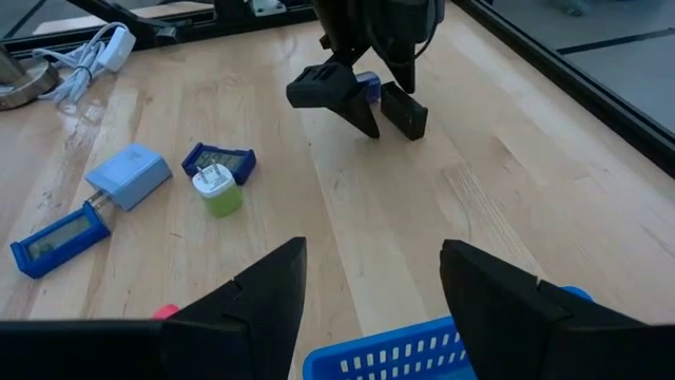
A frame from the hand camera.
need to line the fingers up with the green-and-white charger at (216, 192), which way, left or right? left
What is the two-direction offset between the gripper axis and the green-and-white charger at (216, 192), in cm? left by 11.1 / down by 4.3
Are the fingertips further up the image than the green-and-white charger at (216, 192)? no
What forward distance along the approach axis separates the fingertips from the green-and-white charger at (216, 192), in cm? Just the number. 16.4
